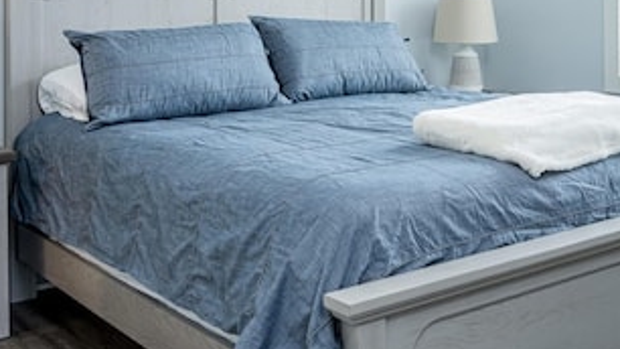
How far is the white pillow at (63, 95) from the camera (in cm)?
332.8
